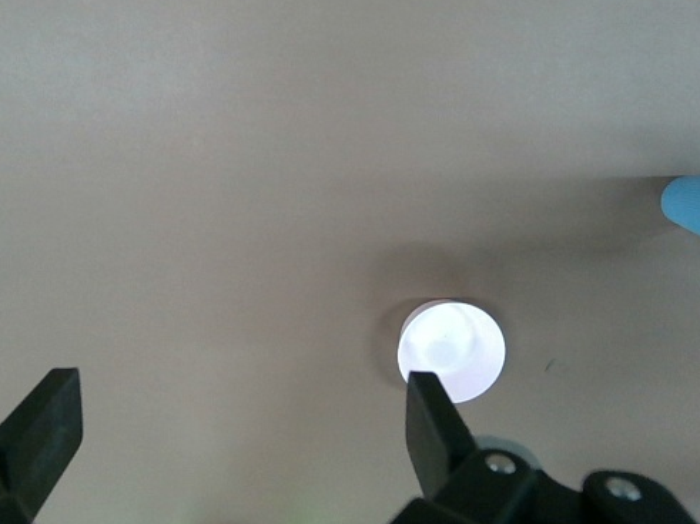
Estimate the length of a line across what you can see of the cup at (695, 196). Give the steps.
True span ≈ 6.5 cm
Edges: (695, 175), (695, 234)
Span in pixels = 234 - 175 = 59 px
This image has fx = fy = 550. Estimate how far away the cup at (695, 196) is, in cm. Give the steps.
Depth = focal length * true span / span in pixels = 550 * 6.5 / 59 = 60.6 cm
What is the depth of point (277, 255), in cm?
64.4
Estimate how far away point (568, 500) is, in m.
0.101
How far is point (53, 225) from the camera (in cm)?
64.4
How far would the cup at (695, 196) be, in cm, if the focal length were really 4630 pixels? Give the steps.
Depth = focal length * true span / span in pixels = 4630 * 6.5 / 59 = 510.1 cm
